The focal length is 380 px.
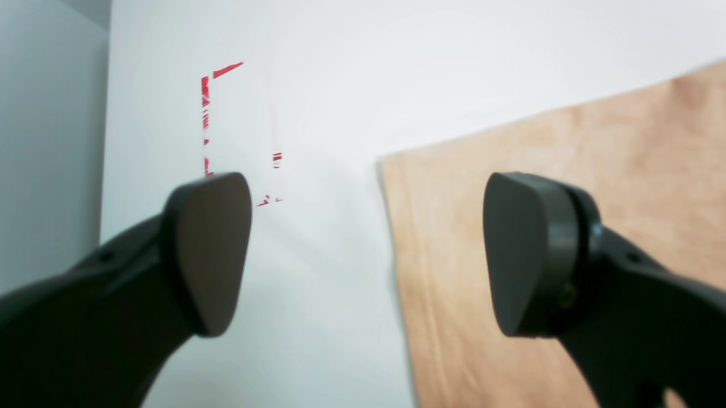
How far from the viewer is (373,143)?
303 mm

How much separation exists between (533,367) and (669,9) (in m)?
0.24

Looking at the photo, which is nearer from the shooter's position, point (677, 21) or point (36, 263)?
point (677, 21)

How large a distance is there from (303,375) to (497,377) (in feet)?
0.46

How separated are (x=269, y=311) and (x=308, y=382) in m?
0.06

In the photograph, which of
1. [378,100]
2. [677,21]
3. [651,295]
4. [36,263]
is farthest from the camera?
[36,263]

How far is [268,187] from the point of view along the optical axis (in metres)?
0.34

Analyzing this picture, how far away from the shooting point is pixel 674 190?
0.21 m

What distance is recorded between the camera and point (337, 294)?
0.926 feet

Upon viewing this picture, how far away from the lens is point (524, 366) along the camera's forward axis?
216mm

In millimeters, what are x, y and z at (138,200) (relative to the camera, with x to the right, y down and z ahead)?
(-229, -3, 400)

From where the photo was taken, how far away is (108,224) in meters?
0.41

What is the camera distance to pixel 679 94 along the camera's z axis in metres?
0.22

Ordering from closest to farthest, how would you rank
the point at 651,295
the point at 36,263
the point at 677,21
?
the point at 651,295, the point at 677,21, the point at 36,263

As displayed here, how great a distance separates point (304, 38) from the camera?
0.36 meters

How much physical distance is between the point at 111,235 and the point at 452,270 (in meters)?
0.36

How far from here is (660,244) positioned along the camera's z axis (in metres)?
0.21

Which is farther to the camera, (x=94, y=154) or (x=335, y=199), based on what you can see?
(x=94, y=154)

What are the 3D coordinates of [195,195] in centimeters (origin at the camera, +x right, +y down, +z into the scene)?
(-3.6, -0.2, 8.5)

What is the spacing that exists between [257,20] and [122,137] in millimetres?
202

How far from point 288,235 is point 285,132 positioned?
9.4cm

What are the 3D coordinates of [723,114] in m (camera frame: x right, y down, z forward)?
(0.204, -0.051, 0.208)

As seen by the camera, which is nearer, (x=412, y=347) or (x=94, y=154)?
(x=412, y=347)
